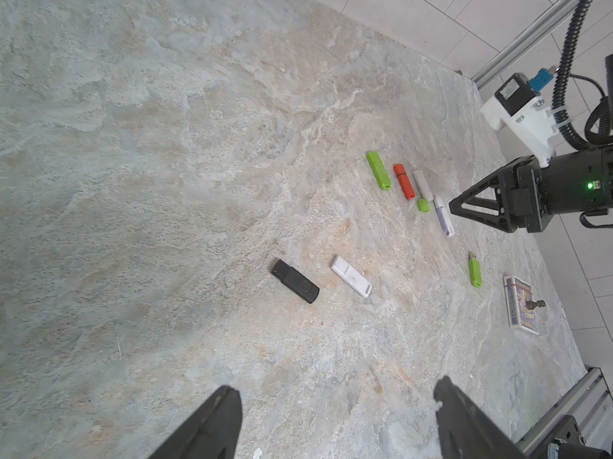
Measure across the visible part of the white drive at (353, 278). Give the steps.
Physical size ≈ 5.9 cm
Opposite edges: (333, 260), (370, 293)
Size in the image = √((370 − 333)² + (293 − 260)²) = 50 px
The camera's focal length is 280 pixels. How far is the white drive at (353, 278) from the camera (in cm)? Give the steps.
Depth = focal length × physical size / size in the image = 280 × 5.9 / 50 = 33.0 cm
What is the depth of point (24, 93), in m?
0.21
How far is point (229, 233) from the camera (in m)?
0.26
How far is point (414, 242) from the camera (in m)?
0.40
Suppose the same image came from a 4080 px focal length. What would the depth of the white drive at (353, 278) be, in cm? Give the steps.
Depth = focal length × physical size / size in the image = 4080 × 5.9 / 50 = 481.4 cm
